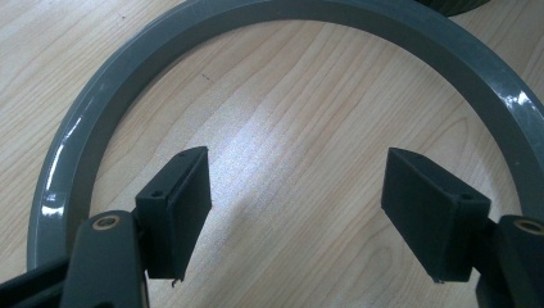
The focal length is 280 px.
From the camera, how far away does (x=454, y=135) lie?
0.159 meters

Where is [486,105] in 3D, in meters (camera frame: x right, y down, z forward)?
(0.122, -0.027, 0.157)

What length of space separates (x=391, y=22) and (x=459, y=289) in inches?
5.95

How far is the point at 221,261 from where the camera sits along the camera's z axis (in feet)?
0.453

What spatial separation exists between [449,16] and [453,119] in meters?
0.075

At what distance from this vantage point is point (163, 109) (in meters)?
0.162

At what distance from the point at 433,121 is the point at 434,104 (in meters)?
0.011

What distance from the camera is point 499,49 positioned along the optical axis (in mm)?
177

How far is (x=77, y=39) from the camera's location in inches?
6.91

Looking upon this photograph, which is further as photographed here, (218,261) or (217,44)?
(217,44)

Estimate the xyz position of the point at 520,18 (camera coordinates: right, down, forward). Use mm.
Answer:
(164, -90, 184)

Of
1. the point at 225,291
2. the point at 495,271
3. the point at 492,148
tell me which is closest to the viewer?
the point at 495,271

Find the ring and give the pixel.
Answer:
[78,128]

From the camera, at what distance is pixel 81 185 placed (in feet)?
0.456

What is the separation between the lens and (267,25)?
0.592 ft

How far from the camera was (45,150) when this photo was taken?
15.4cm

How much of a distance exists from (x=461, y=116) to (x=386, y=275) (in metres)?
0.102

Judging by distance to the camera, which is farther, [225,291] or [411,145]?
[411,145]
